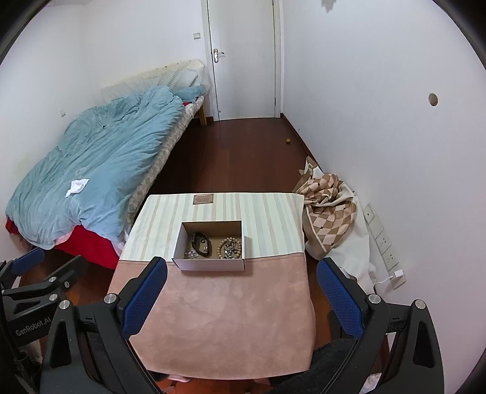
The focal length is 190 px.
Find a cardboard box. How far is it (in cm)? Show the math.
Position in the image: (216, 232)
Edge pixels: (208, 221), (208, 271)
Size in pixels = 271 − 221 = 50 px
Physical size ≈ 13.7 cm
Distance = focal length × physical size ÷ size in pixels = 190 × 13.7 ÷ 50 = 52.1 cm
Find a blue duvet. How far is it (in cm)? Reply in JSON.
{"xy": [110, 147], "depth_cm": 81.5}
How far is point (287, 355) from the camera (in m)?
0.311
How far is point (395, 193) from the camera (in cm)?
58.5
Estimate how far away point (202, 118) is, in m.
2.260
